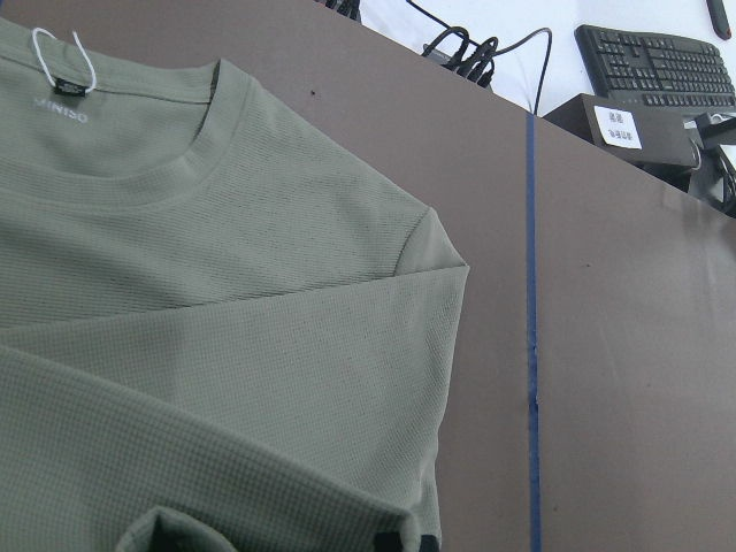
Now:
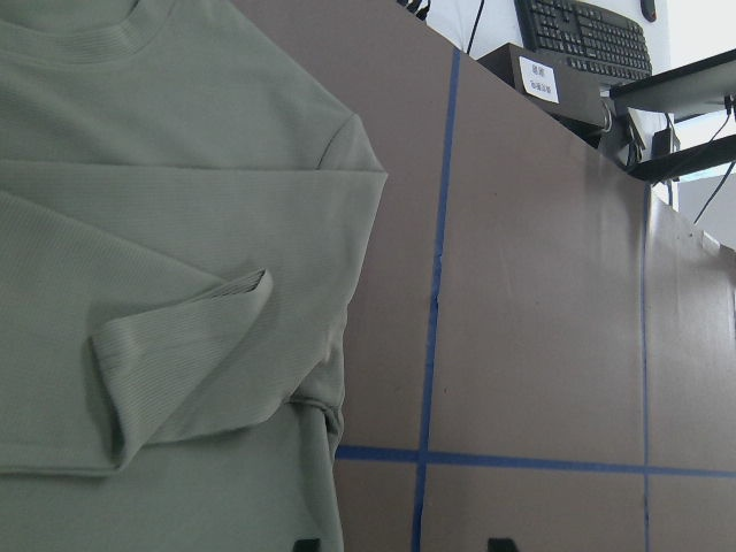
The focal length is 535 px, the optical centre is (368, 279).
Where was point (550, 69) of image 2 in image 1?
[628, 114]
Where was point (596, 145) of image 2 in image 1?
[686, 186]
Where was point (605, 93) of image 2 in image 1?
[688, 125]
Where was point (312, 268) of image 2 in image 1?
[397, 386]
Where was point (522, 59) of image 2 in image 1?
[597, 108]
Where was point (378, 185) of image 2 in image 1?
[461, 281]
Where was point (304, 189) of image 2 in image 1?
[381, 298]
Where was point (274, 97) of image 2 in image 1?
[343, 203]
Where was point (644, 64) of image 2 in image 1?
[726, 87]
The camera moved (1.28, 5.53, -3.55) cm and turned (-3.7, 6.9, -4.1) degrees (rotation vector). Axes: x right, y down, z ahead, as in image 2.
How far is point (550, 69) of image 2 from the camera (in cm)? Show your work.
Same point in image 1: (628, 114)
Lens distortion: small
With the camera's turn undone = (628, 114) rotated by (3.7, -6.9, 4.1) degrees = (569, 101)
Parallax in y = 101 - 69 = 32 px
Pixels from centre = 101 - 279 = -178 px
Depth = (focal length * move down - pixels from centre * move ahead) / parallax = (535 * 5.53 - (-178) * (-3.55)) / 32 = (2958.55 - 631.9) / 32 = 2326.65 / 32 = 72.7 cm
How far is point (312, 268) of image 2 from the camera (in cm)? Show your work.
Same point in image 1: (397, 386)
Lens distortion: small
With the camera's turn undone = (397, 386) rotated by (3.7, -6.9, 4.1) degrees = (326, 350)
Parallax in y = 350 - 268 = 82 px
Pixels from centre = 350 - 279 = 71 px
Depth = (focal length * move down - pixels from centre * move ahead) / parallax = (535 * 5.53 - 71 * (-3.55)) / 82 = (2958.55 - (-252.05)) / 82 = 3210.6 / 82 = 39.2 cm
